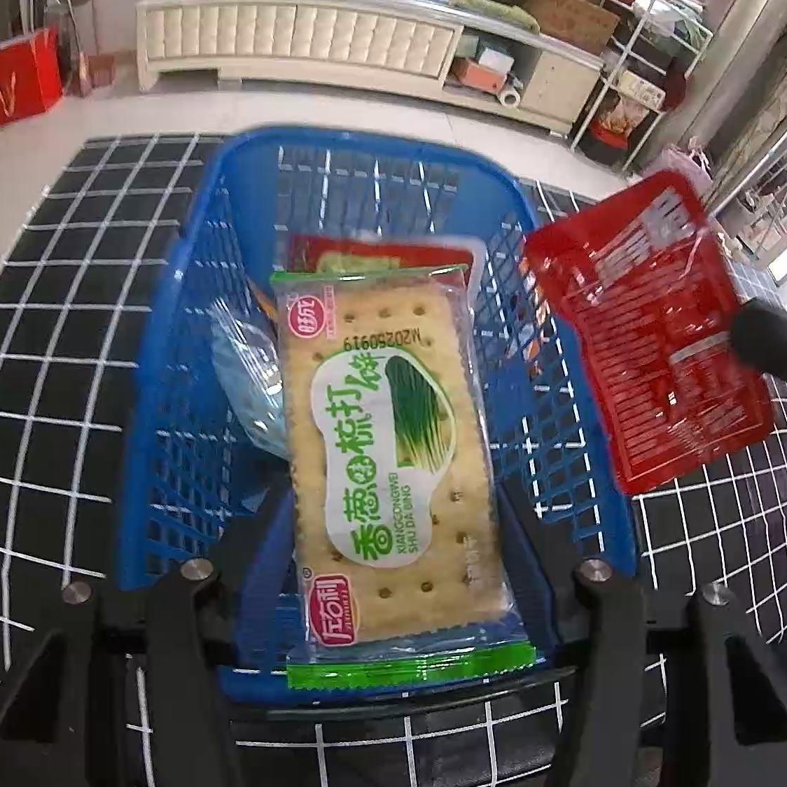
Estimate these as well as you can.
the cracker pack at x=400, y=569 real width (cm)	5.2
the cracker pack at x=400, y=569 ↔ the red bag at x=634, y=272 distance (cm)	11.7
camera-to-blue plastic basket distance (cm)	23.4
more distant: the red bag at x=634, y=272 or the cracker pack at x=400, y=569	red bag
